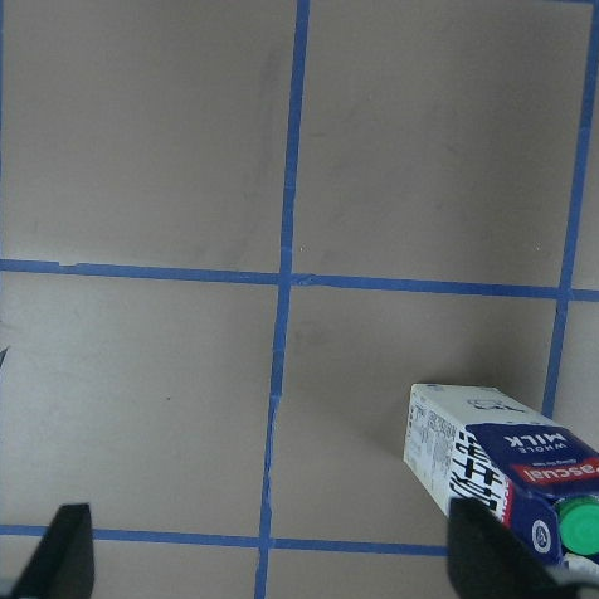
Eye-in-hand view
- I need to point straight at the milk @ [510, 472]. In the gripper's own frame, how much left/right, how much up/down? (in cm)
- Right: 15.8 centimeters, down: 6.4 centimeters
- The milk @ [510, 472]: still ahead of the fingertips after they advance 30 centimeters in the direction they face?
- No
